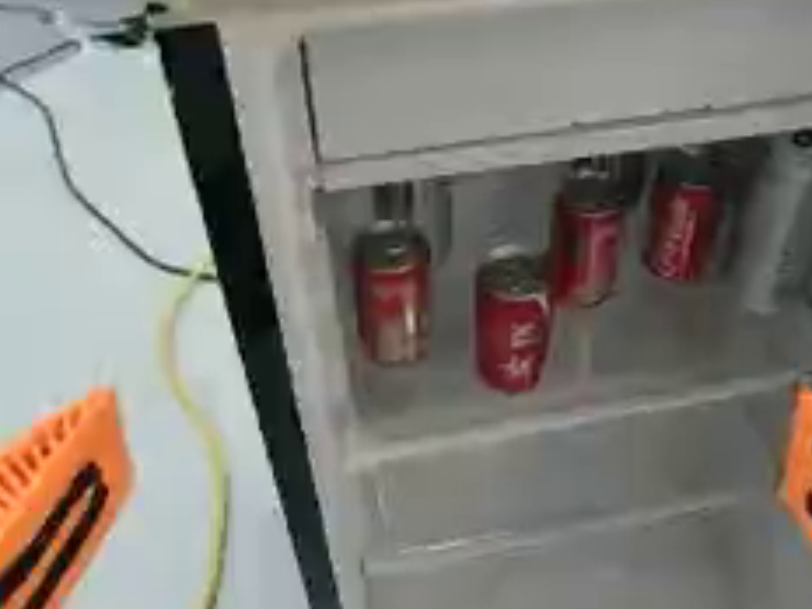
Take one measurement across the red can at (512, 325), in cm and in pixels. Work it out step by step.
Physical size ≈ 10.7 cm
Opposite edges: (512, 246), (512, 390)
Size in pixels = 390 − 246 = 144 px
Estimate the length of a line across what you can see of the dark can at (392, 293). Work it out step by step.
Physical size ≈ 11.0 cm
Opposite edges: (392, 222), (392, 365)
Size in pixels = 365 − 222 = 143 px
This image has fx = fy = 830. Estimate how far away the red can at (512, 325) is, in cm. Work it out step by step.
Distance = focal length × physical size / size in pixels = 830 × 10.7 / 144 = 61.7 cm
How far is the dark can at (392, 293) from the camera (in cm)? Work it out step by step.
Distance = focal length × physical size / size in pixels = 830 × 11.0 / 143 = 63.8 cm
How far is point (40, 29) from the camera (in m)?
1.825
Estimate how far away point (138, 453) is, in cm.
102.4
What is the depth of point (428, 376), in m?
0.641
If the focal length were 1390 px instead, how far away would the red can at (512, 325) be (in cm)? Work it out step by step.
Distance = focal length × physical size / size in pixels = 1390 × 10.7 / 144 = 103.3 cm
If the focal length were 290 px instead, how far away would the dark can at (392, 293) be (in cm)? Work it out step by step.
Distance = focal length × physical size / size in pixels = 290 × 11.0 / 143 = 22.3 cm
